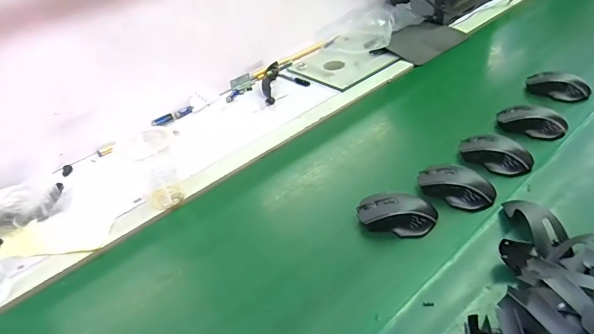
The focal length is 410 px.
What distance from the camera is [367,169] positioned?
2.400 feet

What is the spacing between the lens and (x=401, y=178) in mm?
703

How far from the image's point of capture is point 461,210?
633 mm

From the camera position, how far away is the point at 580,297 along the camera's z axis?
0.39 m

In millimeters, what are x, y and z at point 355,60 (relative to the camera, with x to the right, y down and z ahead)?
(159, -288, 1105)

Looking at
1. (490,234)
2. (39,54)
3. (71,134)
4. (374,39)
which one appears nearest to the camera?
(490,234)

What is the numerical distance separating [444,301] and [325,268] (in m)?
0.17

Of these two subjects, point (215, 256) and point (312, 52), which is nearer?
point (215, 256)

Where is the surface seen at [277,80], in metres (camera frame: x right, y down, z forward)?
(-0.050, -0.227, 1.064)

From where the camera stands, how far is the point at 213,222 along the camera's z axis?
721 millimetres

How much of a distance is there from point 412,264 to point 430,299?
0.06m

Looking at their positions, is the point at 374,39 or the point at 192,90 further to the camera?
the point at 374,39

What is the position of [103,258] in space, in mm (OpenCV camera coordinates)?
(-317, 150, 669)

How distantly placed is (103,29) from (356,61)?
61.8cm

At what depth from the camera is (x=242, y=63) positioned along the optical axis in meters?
1.03

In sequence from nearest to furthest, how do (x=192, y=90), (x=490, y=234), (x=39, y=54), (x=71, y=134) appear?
(x=490, y=234), (x=39, y=54), (x=71, y=134), (x=192, y=90)

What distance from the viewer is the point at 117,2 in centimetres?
79.1

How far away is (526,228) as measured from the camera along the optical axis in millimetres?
546

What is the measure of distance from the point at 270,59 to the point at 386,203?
598 mm

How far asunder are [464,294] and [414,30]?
807 millimetres

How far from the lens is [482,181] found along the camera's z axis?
64.7 centimetres

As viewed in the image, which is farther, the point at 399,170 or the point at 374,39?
the point at 374,39

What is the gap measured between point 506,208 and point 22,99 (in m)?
0.87
